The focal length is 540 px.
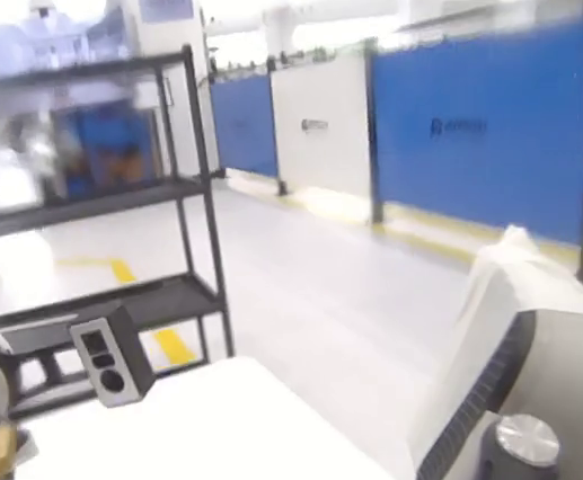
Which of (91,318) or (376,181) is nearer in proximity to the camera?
(91,318)

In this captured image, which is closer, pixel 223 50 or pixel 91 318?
pixel 91 318

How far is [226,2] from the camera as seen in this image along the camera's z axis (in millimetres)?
5220

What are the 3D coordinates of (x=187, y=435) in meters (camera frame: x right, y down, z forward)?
(-0.121, 0.227, 0.607)

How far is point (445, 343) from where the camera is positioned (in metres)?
2.117

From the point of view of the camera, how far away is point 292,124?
4609mm

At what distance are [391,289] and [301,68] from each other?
2305mm

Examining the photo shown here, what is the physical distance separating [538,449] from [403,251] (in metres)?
3.145

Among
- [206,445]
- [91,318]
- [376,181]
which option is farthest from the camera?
[376,181]

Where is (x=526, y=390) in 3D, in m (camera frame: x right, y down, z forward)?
(0.034, 0.022, 0.083)

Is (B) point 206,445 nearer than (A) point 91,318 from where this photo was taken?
No

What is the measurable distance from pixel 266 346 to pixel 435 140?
1786mm

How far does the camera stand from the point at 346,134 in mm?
4051

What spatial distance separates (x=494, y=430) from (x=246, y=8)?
568.2 cm

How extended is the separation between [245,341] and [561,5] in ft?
6.493

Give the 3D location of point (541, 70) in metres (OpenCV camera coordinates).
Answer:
(1.111, -0.759, 2.632)

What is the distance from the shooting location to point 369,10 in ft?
16.283

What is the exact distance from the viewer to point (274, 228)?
153.85 inches

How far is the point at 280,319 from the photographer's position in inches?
96.66

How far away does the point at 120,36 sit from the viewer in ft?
14.235

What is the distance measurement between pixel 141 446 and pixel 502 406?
585 mm

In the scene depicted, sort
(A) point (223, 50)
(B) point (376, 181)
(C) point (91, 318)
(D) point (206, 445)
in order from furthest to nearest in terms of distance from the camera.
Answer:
1. (A) point (223, 50)
2. (B) point (376, 181)
3. (D) point (206, 445)
4. (C) point (91, 318)

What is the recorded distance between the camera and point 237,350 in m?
2.178
